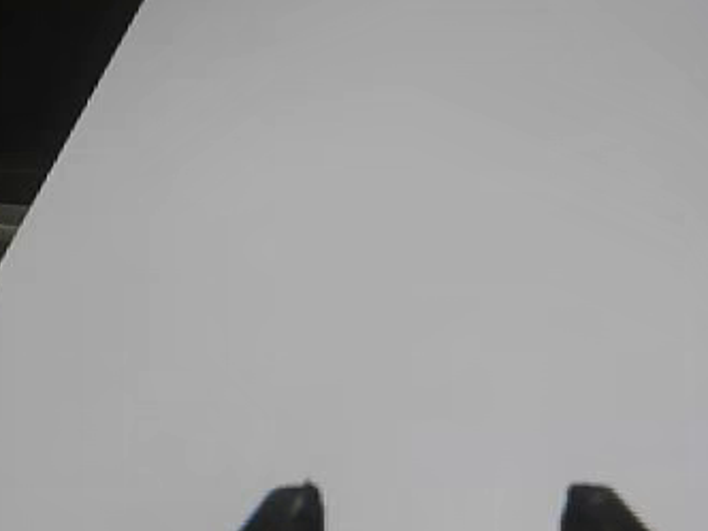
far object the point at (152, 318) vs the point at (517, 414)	The point at (152, 318).
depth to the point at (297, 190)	45.8 cm.
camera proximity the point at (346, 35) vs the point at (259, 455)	The point at (259, 455).
